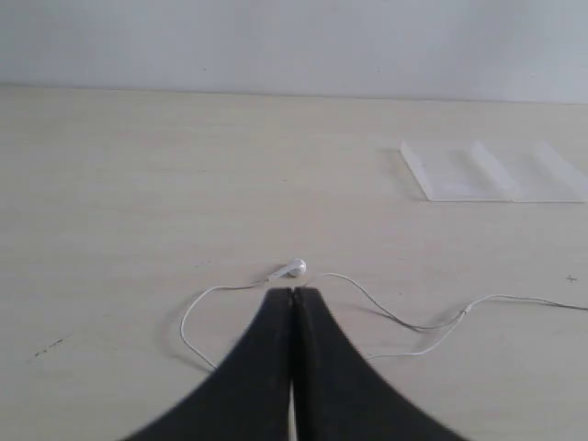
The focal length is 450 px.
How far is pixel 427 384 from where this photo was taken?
297 millimetres

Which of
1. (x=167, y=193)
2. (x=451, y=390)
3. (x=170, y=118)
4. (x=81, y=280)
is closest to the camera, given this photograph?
(x=451, y=390)

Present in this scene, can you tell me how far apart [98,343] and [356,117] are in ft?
1.425

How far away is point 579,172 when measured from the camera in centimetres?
53.5

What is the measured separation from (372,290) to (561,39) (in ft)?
1.776

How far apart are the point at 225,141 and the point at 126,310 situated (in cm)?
25.9

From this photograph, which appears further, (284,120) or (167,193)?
(284,120)

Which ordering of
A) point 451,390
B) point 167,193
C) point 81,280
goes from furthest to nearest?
point 167,193, point 81,280, point 451,390

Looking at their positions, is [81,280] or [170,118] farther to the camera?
[170,118]

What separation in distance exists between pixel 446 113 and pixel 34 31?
552 millimetres

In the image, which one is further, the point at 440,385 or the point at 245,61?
the point at 245,61

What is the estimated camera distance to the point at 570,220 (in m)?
0.456

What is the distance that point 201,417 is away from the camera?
0.206ft

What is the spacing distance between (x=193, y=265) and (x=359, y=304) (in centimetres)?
13.7

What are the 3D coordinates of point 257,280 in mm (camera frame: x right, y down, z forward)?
(-28, 64, 360)

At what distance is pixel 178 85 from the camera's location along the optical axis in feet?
2.080

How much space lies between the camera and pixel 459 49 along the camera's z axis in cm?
64.9

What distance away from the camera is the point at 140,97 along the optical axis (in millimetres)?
615

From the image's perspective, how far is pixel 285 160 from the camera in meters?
0.513

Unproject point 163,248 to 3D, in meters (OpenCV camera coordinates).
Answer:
(-0.108, 0.041, 0.381)

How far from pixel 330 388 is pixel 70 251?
353mm

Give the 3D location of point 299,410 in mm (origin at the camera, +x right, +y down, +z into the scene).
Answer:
(1, 43, 92)

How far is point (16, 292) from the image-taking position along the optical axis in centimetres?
33.4
